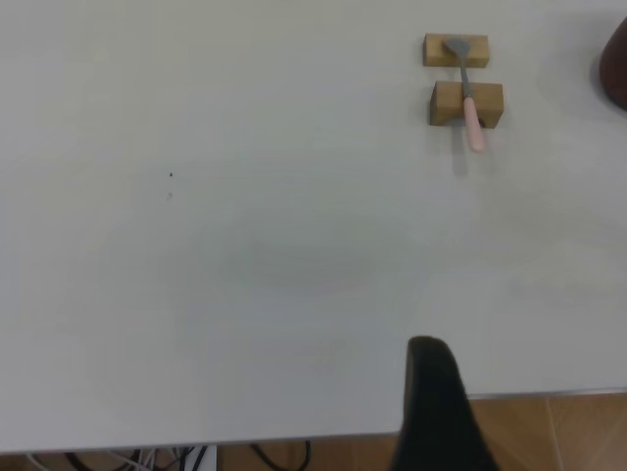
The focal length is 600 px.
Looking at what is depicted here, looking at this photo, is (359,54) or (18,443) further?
(359,54)

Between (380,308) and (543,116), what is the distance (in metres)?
0.251

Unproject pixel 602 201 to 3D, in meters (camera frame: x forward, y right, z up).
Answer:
(0.531, 0.247, 0.036)

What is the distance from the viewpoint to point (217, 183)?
540mm

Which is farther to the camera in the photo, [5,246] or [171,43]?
[171,43]

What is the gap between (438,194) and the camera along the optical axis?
53.5cm

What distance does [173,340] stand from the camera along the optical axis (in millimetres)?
477

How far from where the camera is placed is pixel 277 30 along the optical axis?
0.619m

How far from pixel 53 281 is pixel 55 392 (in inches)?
3.65

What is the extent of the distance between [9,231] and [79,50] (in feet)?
0.670

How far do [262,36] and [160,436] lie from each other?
396mm

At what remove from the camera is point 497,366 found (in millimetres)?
468

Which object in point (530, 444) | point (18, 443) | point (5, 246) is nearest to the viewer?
point (18, 443)

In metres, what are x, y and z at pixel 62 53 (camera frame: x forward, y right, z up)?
(0.606, -0.258, 0.189)

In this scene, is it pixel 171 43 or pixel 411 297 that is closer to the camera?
pixel 411 297

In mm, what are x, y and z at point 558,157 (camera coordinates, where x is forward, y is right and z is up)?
(551, 217, 78)

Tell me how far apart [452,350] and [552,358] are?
7.7 cm

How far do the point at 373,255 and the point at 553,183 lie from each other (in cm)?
17.6

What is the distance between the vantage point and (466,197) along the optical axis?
0.533 m

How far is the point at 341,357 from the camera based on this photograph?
471 mm

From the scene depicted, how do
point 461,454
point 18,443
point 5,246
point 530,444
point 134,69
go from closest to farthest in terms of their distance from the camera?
point 461,454, point 18,443, point 5,246, point 134,69, point 530,444

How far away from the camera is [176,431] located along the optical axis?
448mm

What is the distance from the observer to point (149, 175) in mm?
544
